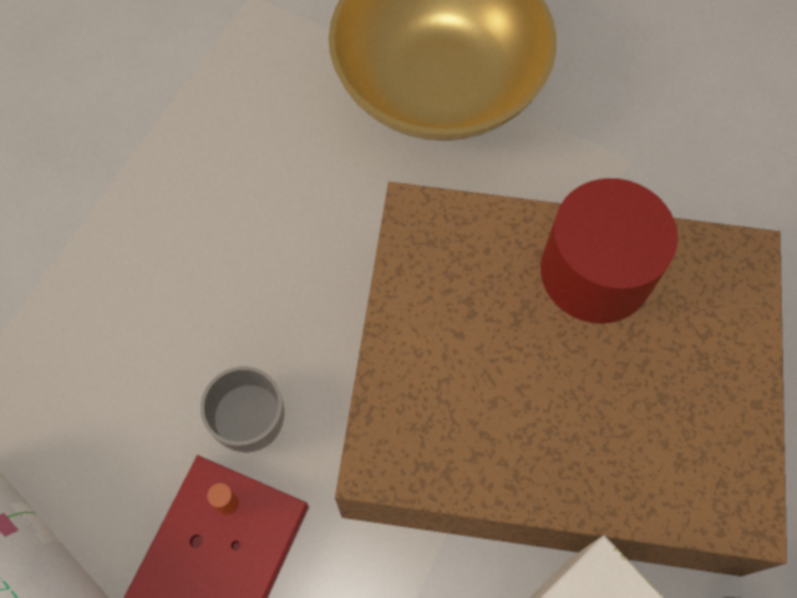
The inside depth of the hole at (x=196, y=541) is 0.2 inches.
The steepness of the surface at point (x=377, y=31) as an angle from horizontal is 42 deg.
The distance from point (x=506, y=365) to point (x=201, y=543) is 5.7 inches.
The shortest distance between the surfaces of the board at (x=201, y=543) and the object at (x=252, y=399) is 0.3 inches.
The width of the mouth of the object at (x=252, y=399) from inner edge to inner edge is 1.2 inches.
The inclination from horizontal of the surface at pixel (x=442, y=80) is 0 deg.
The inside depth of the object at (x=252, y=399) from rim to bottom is 0.7 inches.
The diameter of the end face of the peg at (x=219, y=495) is 0.4 inches.
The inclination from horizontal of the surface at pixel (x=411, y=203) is 0 deg.
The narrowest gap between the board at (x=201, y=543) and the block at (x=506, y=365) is 0.6 inches.
